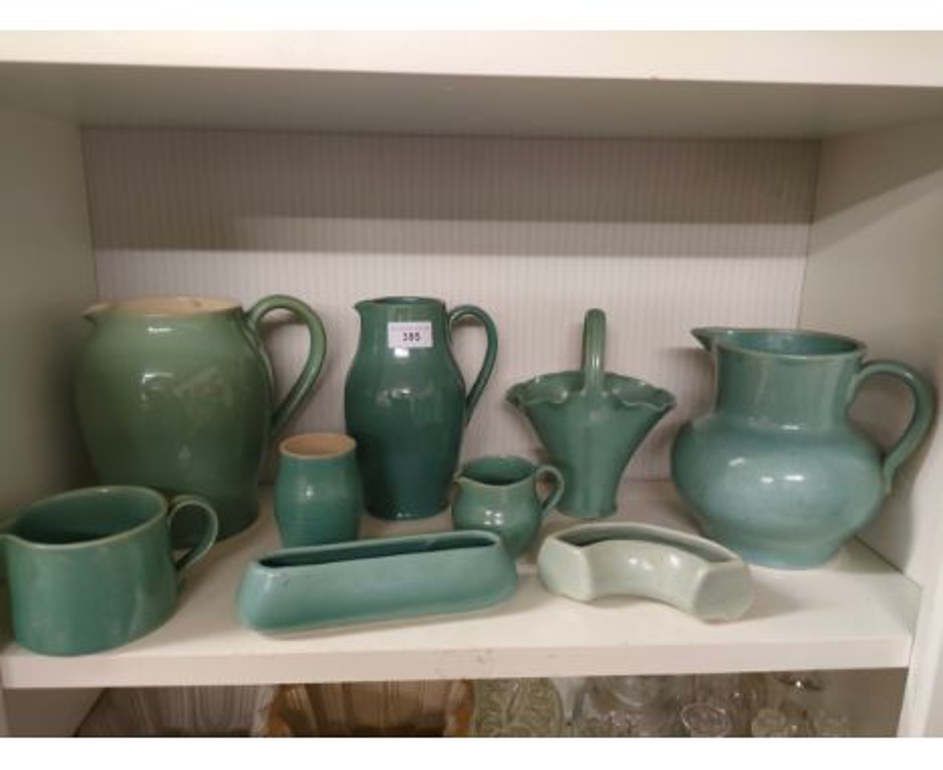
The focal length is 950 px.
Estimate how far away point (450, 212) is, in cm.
95.1
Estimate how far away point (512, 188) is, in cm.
94.9
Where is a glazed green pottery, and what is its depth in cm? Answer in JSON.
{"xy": [375, 581], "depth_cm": 72.8}
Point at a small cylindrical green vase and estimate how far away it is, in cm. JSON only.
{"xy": [317, 490], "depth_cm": 77.8}
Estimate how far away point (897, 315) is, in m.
0.808
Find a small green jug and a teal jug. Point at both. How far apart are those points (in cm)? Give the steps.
Small green jug: at (504, 498), depth ≈ 79.6 cm
Teal jug: at (788, 444), depth ≈ 78.9 cm
Gap in the image plane ≈ 24.0 cm
Depth gap = 79.6 - 78.9 = 0.7 cm
Distance = √(gap in the image plane² + depth gap²) = √(24.0² + 0.7²) = 24.0 cm
